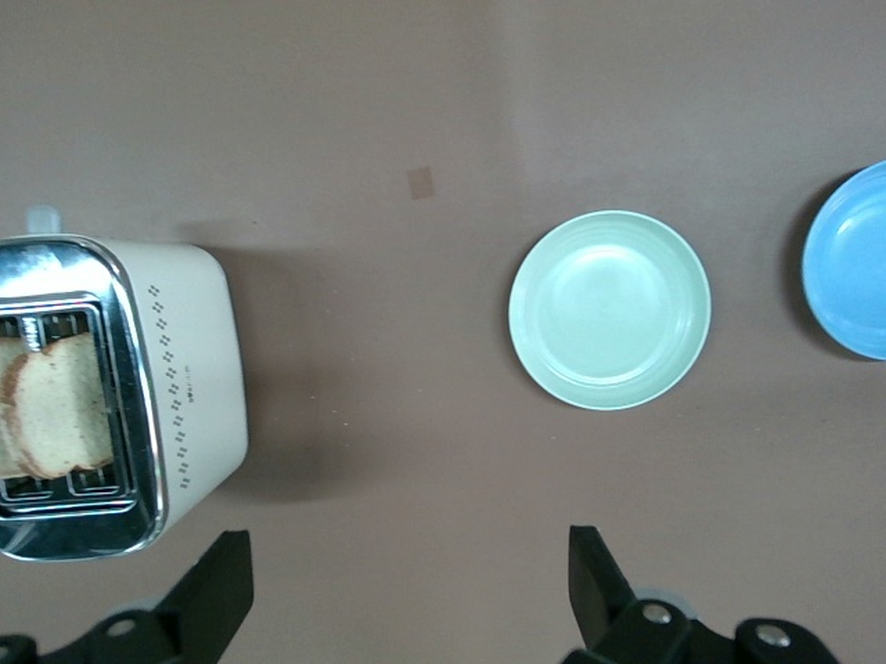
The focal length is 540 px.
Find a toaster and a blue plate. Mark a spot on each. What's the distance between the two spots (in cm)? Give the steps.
Toaster: at (152, 303), depth ≈ 41.4 cm
Blue plate: at (845, 255), depth ≈ 53.4 cm
Offset across the image ≈ 63.0 cm
Depth offset = 53.4 - 41.4 = 12.0 cm
Total distance = √(offset across the image² + depth offset²) = √(63.0² + 12.0²) = 64.1 cm
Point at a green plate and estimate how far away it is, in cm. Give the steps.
Location: (611, 293)
Edge pixels: (510, 309), (710, 309)
Apparent size = 710 - 510 = 200 px
Physical size ≈ 20.1 cm
Distance = focal length × physical size / apparent size = 540 × 20.1 / 200 = 54.3 cm
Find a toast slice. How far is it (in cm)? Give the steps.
Location: (53, 393)
Edge pixels: (42, 348), (67, 472)
Apparent size = √((67 - 42)² + (472 - 348)²) = 126 px
Physical size ≈ 9.2 cm
Distance = focal length × physical size / apparent size = 540 × 9.2 / 126 = 39.4 cm
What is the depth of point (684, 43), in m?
0.518
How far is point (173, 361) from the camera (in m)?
0.434
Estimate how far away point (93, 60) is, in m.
0.535
